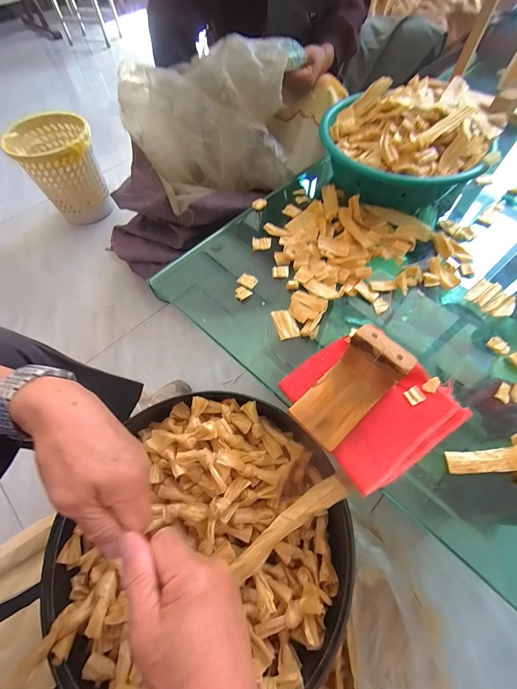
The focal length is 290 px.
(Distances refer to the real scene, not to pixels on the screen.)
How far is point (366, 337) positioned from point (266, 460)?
0.197 meters

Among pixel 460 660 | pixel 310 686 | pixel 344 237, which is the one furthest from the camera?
pixel 460 660

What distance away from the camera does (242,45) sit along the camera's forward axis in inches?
23.41

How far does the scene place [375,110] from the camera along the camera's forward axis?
47.1 centimetres

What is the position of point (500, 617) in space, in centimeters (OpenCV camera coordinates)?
(47.1, 53.2, 56.1)

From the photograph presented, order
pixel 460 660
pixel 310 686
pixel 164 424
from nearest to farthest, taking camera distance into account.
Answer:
1. pixel 310 686
2. pixel 164 424
3. pixel 460 660

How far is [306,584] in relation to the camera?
1.018 ft

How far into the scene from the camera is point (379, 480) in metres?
0.287

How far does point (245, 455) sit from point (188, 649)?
184mm

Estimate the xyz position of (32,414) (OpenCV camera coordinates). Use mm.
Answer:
(-176, 54, 224)

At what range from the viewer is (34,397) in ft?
0.750

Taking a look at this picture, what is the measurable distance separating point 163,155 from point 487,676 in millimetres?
1253

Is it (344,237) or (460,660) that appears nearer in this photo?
(344,237)

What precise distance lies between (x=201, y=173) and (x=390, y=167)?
1.513ft

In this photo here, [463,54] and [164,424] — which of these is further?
[463,54]

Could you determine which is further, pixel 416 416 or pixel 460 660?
pixel 460 660

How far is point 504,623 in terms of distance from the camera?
21.95 inches

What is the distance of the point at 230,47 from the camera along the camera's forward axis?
1.988 ft

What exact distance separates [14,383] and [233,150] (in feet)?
2.154

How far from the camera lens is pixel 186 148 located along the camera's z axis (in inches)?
24.98

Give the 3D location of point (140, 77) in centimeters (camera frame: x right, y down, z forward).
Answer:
(-25.4, -57.6, 62.2)

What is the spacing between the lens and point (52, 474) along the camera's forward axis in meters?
0.213

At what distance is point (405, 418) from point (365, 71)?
104.9cm
